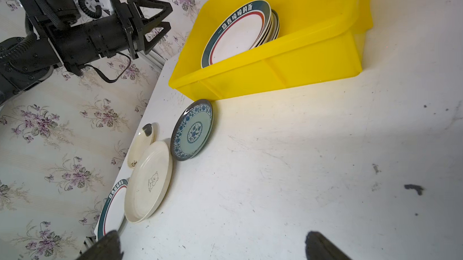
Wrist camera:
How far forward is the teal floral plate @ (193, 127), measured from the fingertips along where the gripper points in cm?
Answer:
36.2 centimeters
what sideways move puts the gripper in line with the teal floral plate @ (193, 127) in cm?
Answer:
3.8 centimeters to the left
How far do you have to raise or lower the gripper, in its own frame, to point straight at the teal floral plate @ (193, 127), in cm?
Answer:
11.2 centimeters down
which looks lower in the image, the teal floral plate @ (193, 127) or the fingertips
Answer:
the fingertips
